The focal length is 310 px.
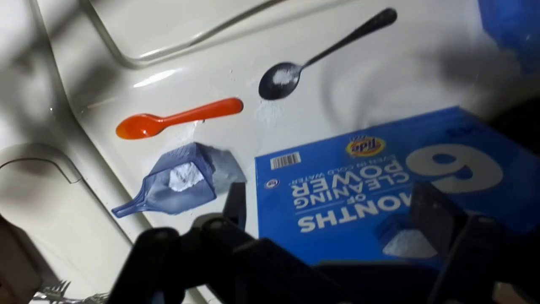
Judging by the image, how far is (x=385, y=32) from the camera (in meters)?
0.369

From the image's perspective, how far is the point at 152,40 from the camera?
1.227 feet

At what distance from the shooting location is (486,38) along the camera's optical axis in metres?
0.377

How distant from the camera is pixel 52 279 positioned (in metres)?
0.547

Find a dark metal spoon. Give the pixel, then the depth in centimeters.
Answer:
(280, 80), 38.6 centimeters

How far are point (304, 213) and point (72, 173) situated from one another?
1.060 feet

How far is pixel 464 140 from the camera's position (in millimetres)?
349

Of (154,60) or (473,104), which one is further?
(473,104)

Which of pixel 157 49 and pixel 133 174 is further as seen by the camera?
pixel 133 174

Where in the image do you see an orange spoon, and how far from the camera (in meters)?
(186, 118), 0.401 meters

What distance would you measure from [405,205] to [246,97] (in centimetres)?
22.5

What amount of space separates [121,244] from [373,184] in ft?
1.338

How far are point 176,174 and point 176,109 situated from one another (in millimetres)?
83

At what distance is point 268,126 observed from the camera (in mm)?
417

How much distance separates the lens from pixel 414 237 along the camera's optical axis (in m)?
0.257

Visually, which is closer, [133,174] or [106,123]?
[106,123]

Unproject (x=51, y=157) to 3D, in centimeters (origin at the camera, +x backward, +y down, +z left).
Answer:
(-40.5, 0.4, 28.9)

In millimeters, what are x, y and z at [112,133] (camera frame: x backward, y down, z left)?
(-407, -27, 209)

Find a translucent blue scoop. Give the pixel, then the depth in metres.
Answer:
[181, 185], 0.383 metres

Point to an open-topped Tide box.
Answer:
[287, 202]

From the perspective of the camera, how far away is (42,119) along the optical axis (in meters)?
0.391
